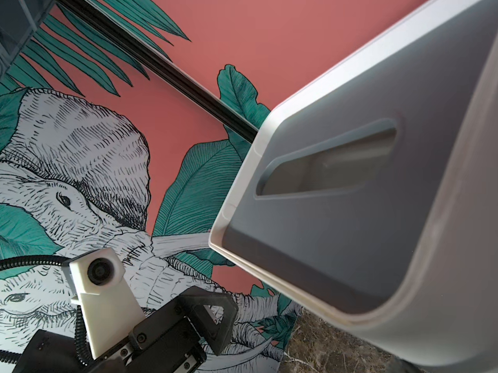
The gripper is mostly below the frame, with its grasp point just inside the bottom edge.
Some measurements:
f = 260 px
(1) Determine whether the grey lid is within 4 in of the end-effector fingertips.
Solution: Yes.
